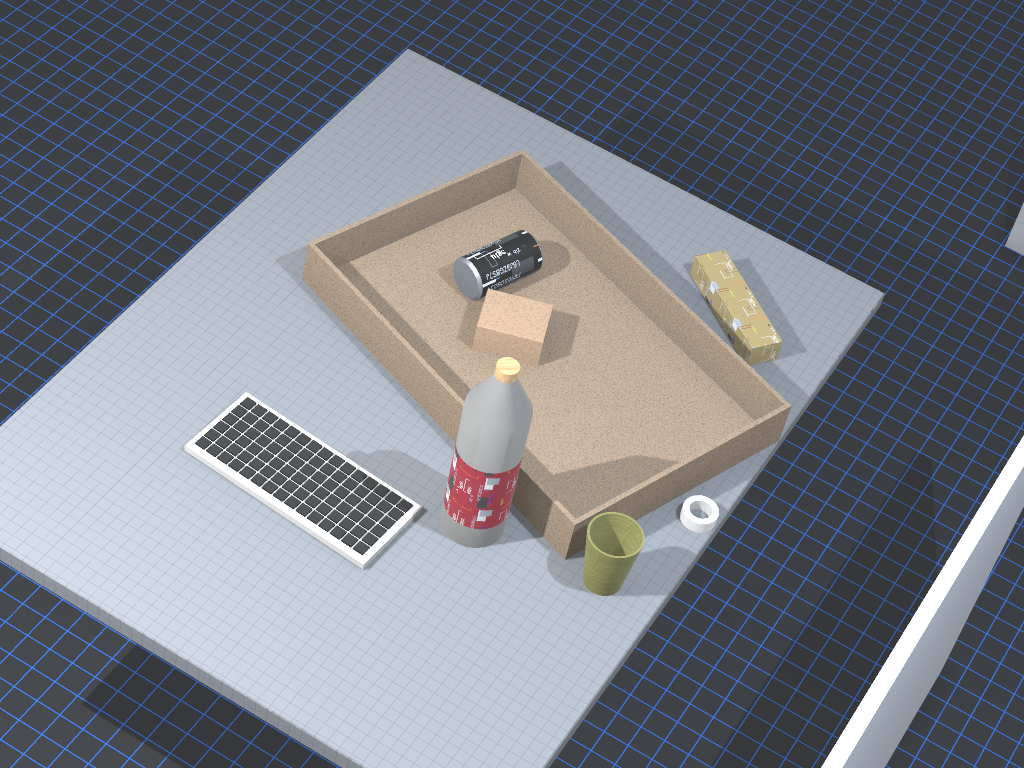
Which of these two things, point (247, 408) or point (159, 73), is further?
point (159, 73)

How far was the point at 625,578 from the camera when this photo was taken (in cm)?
308.6

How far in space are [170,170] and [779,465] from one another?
130.5 centimetres

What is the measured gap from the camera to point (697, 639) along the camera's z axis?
3.988m

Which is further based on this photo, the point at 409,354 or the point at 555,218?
the point at 555,218

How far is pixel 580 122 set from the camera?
483.4 centimetres

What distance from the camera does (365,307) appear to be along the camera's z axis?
3.285 metres

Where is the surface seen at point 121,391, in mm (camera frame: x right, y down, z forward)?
(-531, 10, 3204)

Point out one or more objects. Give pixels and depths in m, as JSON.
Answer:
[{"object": "bottle", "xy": [487, 458], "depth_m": 2.984}]

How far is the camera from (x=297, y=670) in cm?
294.3

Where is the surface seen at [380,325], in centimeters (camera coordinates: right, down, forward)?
(-18.3, -8.1, 327.2)

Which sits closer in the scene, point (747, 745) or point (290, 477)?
point (290, 477)

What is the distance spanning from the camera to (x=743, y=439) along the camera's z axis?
127.82 inches

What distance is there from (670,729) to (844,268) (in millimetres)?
1201

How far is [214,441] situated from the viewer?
10.342 ft

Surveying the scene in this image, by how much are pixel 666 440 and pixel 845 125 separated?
1.843 meters

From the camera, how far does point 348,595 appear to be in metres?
3.033

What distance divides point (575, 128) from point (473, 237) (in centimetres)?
135.9
